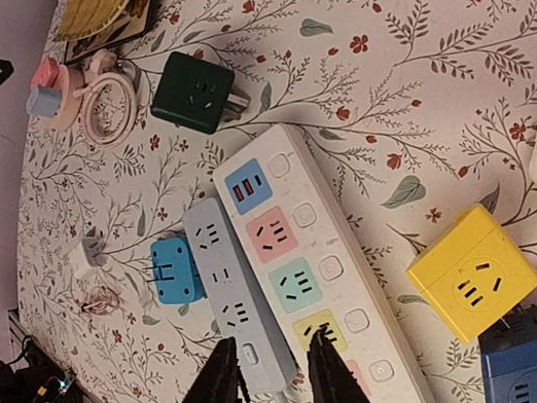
Own-frame vertical TCP shift toward the plug at (194, 97) = up
the yellow cube at (473, 275) fingertip range (millimetres) = 131
the plug at (194, 97) approach depth from the gripper tips (millimetres) = 211
side offset from the fingertips to the plug at (194, 97) (millimetres; count right as positive) = -59
left/right shift for the white power strip at (315, 277) (millimetres; use signs: + is right) = 32
